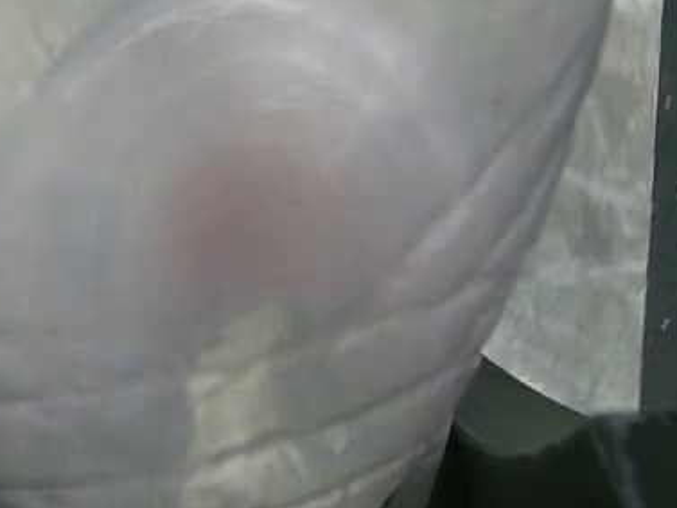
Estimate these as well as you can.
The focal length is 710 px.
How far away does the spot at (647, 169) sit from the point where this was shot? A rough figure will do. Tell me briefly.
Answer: 0.23 meters or so.
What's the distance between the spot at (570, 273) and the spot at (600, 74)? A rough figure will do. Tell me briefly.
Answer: Around 0.07 meters, point to point.
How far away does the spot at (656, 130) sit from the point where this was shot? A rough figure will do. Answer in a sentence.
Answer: It's 0.24 meters away.
